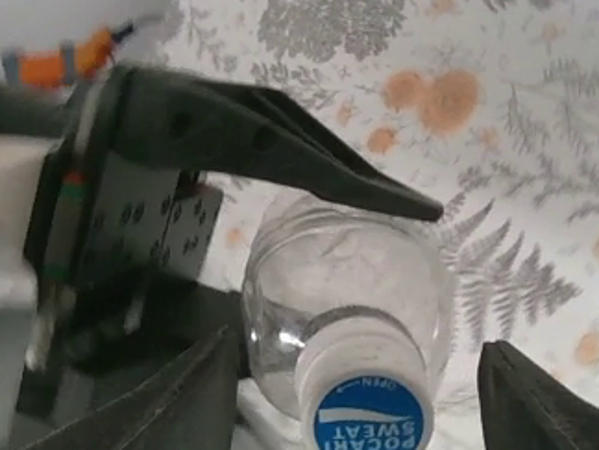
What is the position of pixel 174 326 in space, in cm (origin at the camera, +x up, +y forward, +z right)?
(-3.3, 23.7, -4.0)

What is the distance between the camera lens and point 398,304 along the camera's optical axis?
0.634 ft

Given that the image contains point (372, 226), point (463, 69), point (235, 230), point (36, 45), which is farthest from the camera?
point (36, 45)

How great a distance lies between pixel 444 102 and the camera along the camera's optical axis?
0.491m

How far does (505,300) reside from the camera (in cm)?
42.0

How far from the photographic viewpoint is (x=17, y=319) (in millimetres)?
146

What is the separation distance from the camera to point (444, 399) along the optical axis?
0.427m

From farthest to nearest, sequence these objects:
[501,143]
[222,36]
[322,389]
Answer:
1. [222,36]
2. [501,143]
3. [322,389]

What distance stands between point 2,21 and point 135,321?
22.62 inches

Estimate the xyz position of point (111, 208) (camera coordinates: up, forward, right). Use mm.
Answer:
(4, 199, -50)

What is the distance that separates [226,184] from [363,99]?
14.0cm

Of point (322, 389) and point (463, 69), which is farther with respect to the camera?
point (463, 69)

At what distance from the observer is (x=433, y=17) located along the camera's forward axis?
0.519 meters

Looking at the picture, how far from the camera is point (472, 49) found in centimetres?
48.9

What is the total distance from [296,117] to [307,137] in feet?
0.060

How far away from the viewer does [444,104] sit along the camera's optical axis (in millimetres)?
491

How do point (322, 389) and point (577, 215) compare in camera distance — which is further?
point (577, 215)

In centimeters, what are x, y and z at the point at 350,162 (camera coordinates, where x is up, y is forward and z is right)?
(2.2, 25.6, 1.8)

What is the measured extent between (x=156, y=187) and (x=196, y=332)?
0.157 ft

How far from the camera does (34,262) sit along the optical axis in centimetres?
19.6

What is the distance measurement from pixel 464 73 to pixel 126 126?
0.348 m

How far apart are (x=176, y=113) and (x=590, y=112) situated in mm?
312

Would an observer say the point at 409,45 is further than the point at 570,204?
Yes
